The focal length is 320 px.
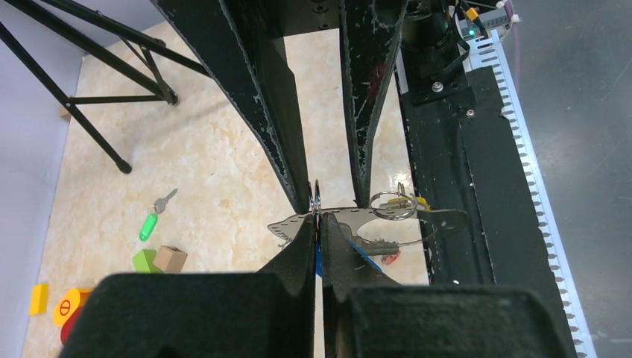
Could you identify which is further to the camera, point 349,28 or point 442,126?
point 442,126

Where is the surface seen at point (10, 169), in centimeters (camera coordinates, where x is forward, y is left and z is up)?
(61.9, 60.4, 1.8)

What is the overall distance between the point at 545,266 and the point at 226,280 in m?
0.373

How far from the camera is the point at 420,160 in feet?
1.295

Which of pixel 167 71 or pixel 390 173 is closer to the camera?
pixel 390 173

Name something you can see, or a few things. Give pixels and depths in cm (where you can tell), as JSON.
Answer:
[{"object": "table", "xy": [209, 171], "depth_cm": 51.6}, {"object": "keyring", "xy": [393, 205]}]

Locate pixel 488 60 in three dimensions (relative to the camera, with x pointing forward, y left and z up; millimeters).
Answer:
(396, -207, 147)

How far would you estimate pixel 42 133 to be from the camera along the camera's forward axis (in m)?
0.683

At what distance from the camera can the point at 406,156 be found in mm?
404

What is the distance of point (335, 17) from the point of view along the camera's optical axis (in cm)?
13.1

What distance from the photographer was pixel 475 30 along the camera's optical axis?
41.4 cm

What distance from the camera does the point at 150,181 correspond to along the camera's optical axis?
56.0cm

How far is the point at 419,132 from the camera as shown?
1.327 ft

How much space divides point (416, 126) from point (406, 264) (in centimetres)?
17.1

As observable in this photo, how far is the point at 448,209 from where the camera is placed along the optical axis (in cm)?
36.4

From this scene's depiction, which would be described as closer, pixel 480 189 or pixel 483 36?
pixel 480 189

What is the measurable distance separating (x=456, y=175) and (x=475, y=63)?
148 millimetres

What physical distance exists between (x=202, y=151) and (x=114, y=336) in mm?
538
